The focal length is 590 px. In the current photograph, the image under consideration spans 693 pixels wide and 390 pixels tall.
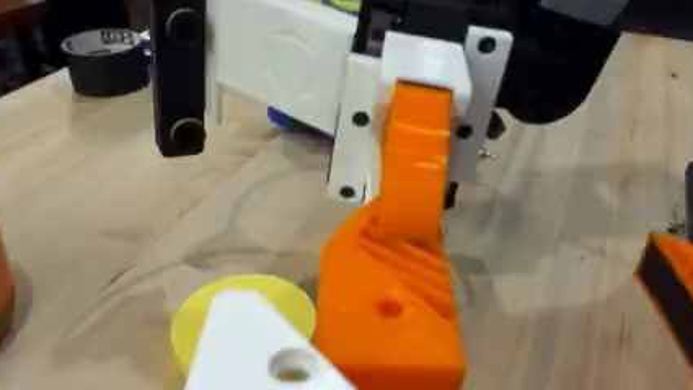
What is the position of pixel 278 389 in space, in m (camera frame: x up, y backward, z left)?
(-0.040, -0.121, 0.014)

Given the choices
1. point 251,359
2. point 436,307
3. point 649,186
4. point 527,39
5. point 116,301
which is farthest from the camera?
point 649,186

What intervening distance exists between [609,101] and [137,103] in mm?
529

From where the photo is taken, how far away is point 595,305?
15.78 inches

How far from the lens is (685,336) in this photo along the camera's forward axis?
0.169m

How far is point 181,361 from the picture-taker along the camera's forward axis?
1.125ft

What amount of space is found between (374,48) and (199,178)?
32.0 cm

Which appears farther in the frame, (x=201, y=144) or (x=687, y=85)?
(x=687, y=85)

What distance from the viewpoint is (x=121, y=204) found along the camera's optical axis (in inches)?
19.78

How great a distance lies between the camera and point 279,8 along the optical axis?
287mm

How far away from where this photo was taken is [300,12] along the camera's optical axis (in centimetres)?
28.2

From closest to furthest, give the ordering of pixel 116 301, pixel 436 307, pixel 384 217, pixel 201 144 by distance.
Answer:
pixel 436 307
pixel 384 217
pixel 201 144
pixel 116 301

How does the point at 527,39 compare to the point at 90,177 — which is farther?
the point at 90,177

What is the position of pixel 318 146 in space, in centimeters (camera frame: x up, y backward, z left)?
(4.8, -58.9, 2.7)

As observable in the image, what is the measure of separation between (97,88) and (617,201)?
0.552m

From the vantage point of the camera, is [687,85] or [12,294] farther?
[687,85]

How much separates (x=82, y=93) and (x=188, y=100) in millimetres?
413

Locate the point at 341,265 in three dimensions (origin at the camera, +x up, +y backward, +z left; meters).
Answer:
(-0.020, -0.169, 0.001)

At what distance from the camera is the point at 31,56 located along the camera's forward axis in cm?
280.5

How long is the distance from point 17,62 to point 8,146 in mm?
2992

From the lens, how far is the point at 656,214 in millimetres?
490

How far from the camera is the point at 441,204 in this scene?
6.99 inches

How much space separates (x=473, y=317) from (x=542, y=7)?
19.9cm
